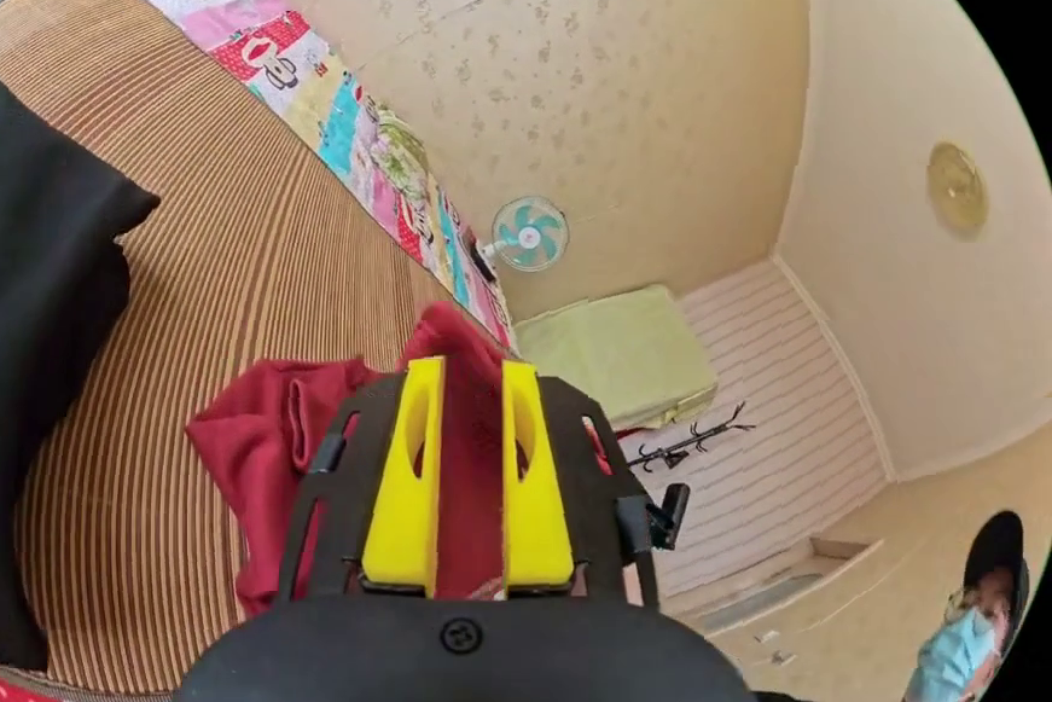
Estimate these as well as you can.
### Tell me how far into the scene the fan located at (527, 232) sits, measured from the camera. [metres] Reply in plain English.
Close to 1.87 m.

### Confirm or deny: the fan located at (527, 232) is wider than 0.3 m. True or false?
true

